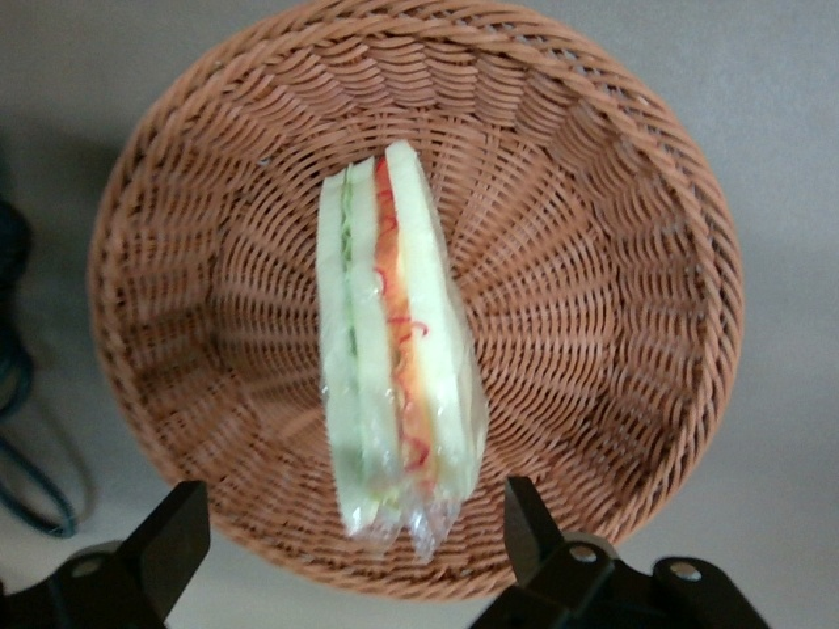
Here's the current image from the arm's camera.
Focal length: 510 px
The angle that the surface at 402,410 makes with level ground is 36 deg.
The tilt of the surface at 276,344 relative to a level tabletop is 3 deg.
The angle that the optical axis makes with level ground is 69 deg.
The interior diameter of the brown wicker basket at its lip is 270 millimetres.
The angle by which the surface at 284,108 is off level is 58 deg.
